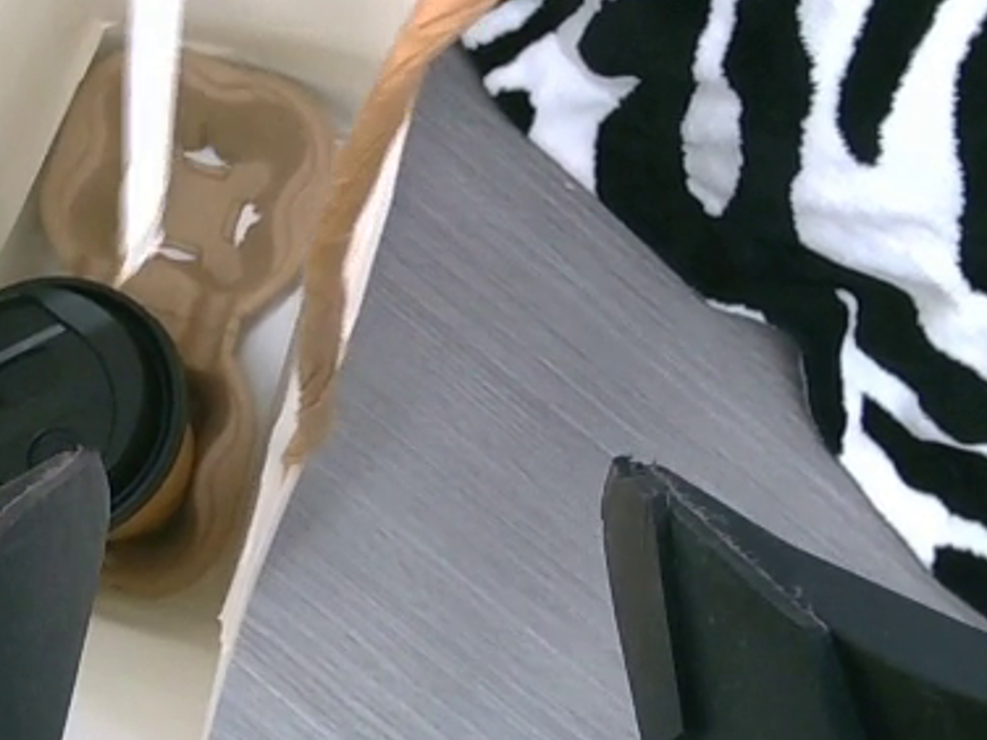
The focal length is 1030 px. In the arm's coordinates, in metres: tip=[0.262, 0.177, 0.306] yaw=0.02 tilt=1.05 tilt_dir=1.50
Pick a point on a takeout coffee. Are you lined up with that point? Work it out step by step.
Takeout coffee: pixel (45, 400)
Spot straight below the gripper: (264, 517)
Gap right in the image ≈ -0.074 m
Gap up in the image ≈ 0.032 m
Image right, in the arm's axes = (cos(yaw), sin(yaw)) = (cos(0.02), sin(0.02)) = (1.000, 0.020)
Image up, in the arm's axes = (-sin(yaw), cos(yaw)) = (-0.020, 1.000)
Move = gap right × image right + gap up × image up = -0.074 × (1.000, 0.020) + 0.032 × (-0.020, 1.000) = (-0.075, 0.031) m
Target = tip + move = (0.262, 0.177) + (-0.075, 0.031) = (0.187, 0.208) m
Length of the move = √((-0.075)² + 0.031²) = 0.081 m
Lined up (within 0.02 m)? 0.081 ≥ 0.02, so no
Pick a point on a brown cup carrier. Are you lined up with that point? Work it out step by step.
Brown cup carrier: pixel (190, 164)
Spot straight below the gripper: (264, 517)
Gap right in the image ≈ -0.035 m
Gap up in the image ≈ 0.140 m
Image right, in the arm's axes = (cos(yaw), sin(yaw)) = (cos(0.02), sin(0.02)) = (1.000, 0.020)
Image up, in the arm's axes = (-sin(yaw), cos(yaw)) = (-0.020, 1.000)
Move = gap right × image right + gap up × image up = -0.035 × (1.000, 0.020) + 0.140 × (-0.020, 1.000) = (-0.038, 0.139) m
Target = tip + move = (0.262, 0.177) + (-0.038, 0.139) = (0.224, 0.316) m
Length of the move = √((-0.038)² + 0.139²) = 0.144 m
Lined up (within 0.02 m)? 0.144 ≥ 0.02, so no
